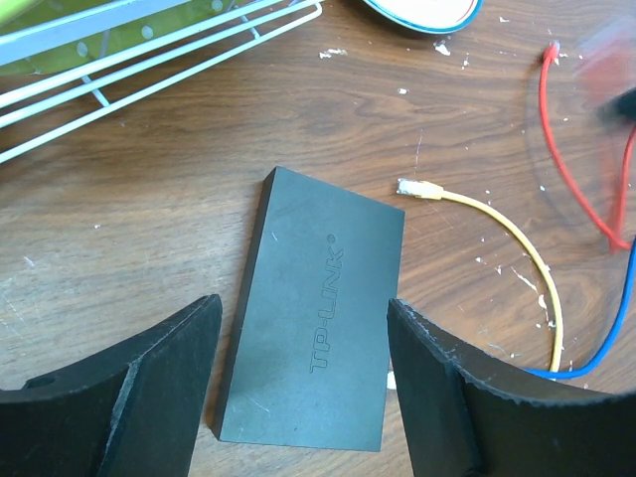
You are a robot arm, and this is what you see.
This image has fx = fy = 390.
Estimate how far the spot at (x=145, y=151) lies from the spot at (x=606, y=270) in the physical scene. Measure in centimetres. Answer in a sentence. Measured in 3D, the distance from the spot at (x=606, y=270) to the spot at (x=145, y=151) is 45.9cm.
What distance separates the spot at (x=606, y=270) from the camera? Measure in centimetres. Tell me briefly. The scene depth at the spot at (x=606, y=270) is 41.3cm.
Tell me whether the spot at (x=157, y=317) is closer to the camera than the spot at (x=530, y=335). yes
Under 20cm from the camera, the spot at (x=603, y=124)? no
